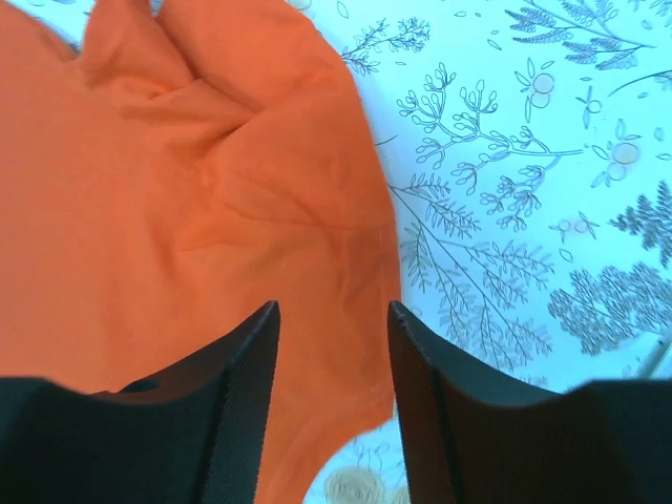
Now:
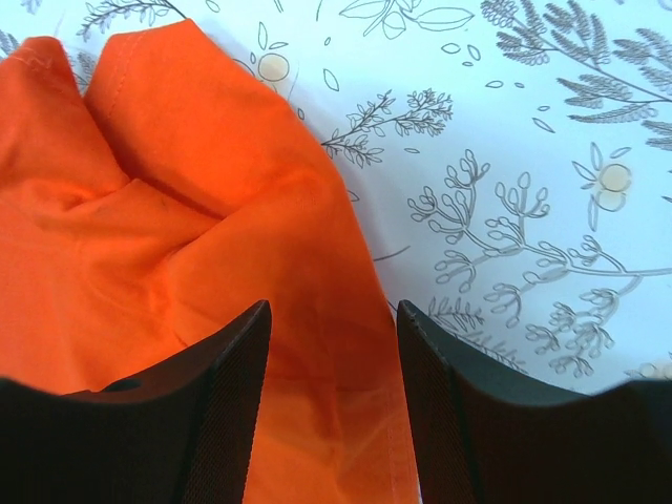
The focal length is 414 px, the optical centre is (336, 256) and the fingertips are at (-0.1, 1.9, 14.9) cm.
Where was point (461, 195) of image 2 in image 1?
[435, 97]
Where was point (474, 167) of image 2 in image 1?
[444, 75]
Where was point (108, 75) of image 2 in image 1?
[175, 2]
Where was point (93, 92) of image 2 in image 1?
[163, 16]
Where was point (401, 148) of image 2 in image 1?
[393, 61]
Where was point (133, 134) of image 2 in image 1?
[195, 47]
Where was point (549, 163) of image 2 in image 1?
[498, 72]
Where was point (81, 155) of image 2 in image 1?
[161, 59]
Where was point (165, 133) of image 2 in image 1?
[220, 46]
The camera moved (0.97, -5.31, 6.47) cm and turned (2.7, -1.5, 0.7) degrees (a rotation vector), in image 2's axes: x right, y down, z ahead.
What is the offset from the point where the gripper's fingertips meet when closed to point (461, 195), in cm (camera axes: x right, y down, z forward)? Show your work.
Same point in image 1: (435, 97)
Lens distortion: small
Without the rotation = (435, 97) rotated by (-2.7, 1.5, -0.7) degrees = (443, 117)
Disparity in y = 117 - 195 = -78 px
Pixels from centre = 117 - 256 = -139 px
Depth = (focal length * move down - pixels from centre * move ahead) / disparity = (414 * (-5.31) - (-139) * 6.47) / (-78) = (-2198.34 - (-899.33)) / (-78) = -1299.01 / (-78) = 16.7 cm
Right of the camera = (x - centre x) * depth / focal length = (461 - 336) * 16.7 / 414 = 5.0 cm
Down from the camera = (y - centre y) * depth / focal length = (195 - 256) * 16.7 / 414 = -2.5 cm
From the fingertips = (right, down, depth) - fingertips = (5.0, -2.5, 16.7) - (-0.1, 1.9, 14.9) = (5.1, -4.4, 1.8) cm
Would the fingertips close on that exact spot? no
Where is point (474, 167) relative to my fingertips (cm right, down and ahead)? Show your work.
Same point in image 1: (444, 75)
Lens distortion: small
Without the rotation = (444, 75) rotated by (-2.7, 1.5, -0.7) degrees = (451, 95)
Disparity in y = 95 - 167 = -72 px
Pixels from centre = 95 - 256 = -161 px
Depth = (focal length * move down - pixels from centre * move ahead) / disparity = (414 * (-5.31) - (-161) * 6.47) / (-72) = (-2198.34 - (-1041.67)) / (-72) = -1156.67 / (-72) = 16.1 cm
Right of the camera = (x - centre x) * depth / focal length = (474 - 336) * 16.1 / 414 = 5.4 cm
Down from the camera = (y - centre y) * depth / focal length = (167 - 256) * 16.1 / 414 = -3.5 cm
From the fingertips = (right, down, depth) - fingertips = (5.4, -3.5, 16.1) - (-0.1, 1.9, 14.9) = (5.5, -5.4, 1.2) cm
Would the fingertips close on that exact spot? no
